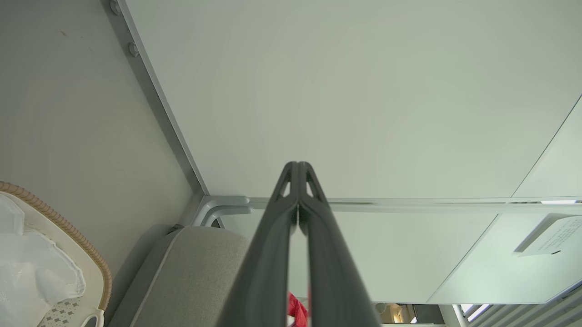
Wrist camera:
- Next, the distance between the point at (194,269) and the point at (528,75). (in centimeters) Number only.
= 92.3
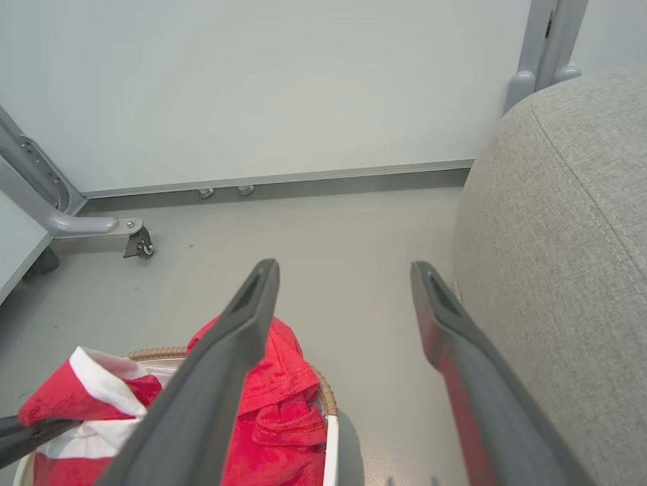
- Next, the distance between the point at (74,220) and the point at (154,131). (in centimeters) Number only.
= 25.3
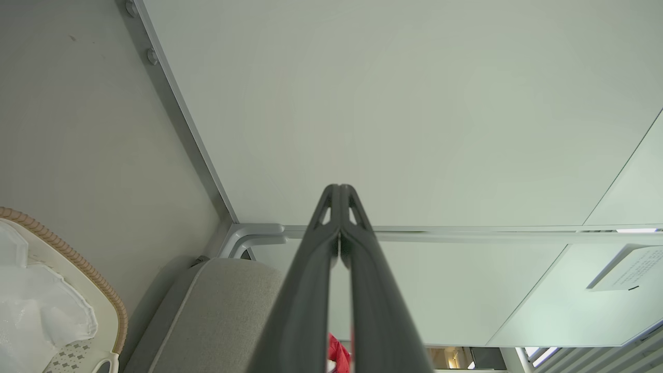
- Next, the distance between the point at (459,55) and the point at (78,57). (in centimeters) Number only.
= 71.4
